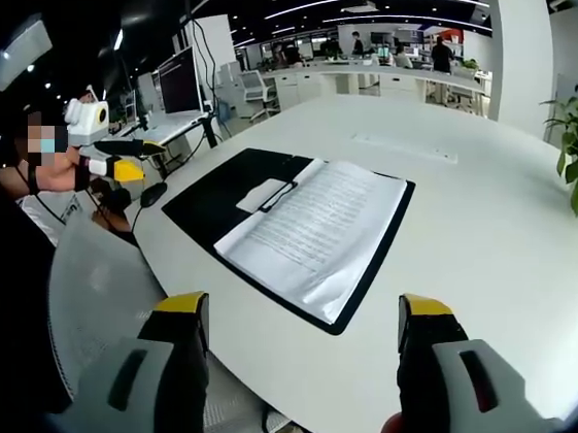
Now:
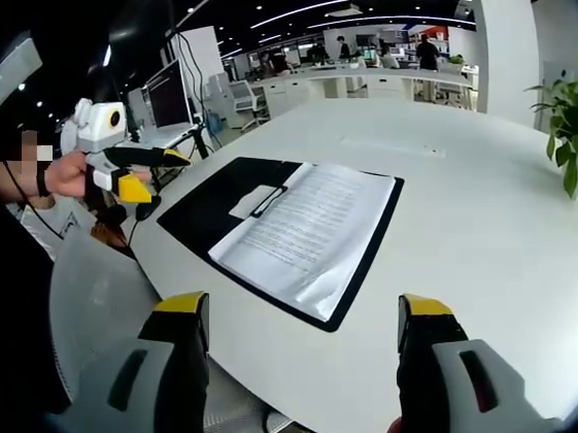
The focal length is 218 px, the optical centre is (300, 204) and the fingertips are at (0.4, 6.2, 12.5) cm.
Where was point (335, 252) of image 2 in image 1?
[344, 254]
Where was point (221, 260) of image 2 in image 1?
[226, 254]
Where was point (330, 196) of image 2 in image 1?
[341, 195]
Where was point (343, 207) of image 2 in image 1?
[353, 208]
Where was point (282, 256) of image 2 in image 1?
[290, 254]
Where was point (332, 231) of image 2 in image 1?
[342, 231]
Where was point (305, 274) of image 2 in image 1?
[313, 275]
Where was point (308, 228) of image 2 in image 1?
[318, 227]
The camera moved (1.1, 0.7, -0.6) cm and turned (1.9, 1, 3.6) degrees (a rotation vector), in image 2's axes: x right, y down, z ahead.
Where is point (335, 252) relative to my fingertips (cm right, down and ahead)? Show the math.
Same point in image 1: (344, 254)
Lens distortion: small
Corrected for the turn = (344, 254) rotated by (-1.9, -1, -3.6) degrees = (344, 259)
Disparity in x = 344 - 335 = 9 px, too small to triangulate
Depth by eye ~ 28.1 cm
Right of the camera ~ 4.6 cm
Down from the camera ~ 6.4 cm
Offset = (right, down, depth) - fingertips = (4.6, 6.4, 28.1) - (0.4, 6.2, 12.5) = (4.2, 0.2, 15.6) cm
Would closing now pinch that exact spot? no
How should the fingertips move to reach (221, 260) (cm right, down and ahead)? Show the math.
Same point in image 1: (226, 254)
Lens distortion: small
Corrected for the turn = (226, 254) rotated by (-1.9, -1, -3.6) degrees = (225, 267)
Disparity in y = 267 - 260 = 7 px, too small to triangulate
Depth by eye ~ 30.7 cm
Right of the camera ~ -12.1 cm
Down from the camera ~ 8.5 cm
Offset = (right, down, depth) - fingertips = (-12.1, 8.5, 30.7) - (0.4, 6.2, 12.5) = (-12.5, 2.3, 18.2) cm
Would closing now pinch that exact spot? no
